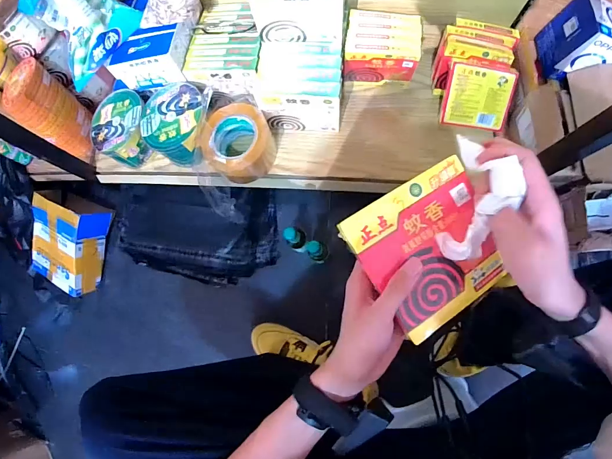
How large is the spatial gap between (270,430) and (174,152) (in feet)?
1.629

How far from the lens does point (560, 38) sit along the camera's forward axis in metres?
0.456

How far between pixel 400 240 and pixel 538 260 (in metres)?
0.122

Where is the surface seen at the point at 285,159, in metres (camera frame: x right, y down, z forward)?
(-0.042, -0.131, 0.679)

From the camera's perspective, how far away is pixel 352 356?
30.6cm

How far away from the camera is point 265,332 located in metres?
0.716

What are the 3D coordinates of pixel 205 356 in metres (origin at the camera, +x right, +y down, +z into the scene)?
(-0.217, 0.254, 0.689)

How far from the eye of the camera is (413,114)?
0.663m

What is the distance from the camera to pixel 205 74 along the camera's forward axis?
22.80 inches

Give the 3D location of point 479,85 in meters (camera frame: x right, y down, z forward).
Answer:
(0.311, -0.273, 0.575)

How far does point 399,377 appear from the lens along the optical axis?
0.681 m

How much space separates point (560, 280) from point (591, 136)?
0.225 meters

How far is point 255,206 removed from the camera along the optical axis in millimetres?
790

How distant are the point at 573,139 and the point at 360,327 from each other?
1.181 ft

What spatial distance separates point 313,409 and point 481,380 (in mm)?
588

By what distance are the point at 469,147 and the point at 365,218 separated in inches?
4.35

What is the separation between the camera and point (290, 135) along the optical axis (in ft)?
2.231

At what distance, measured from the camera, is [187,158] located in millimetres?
636
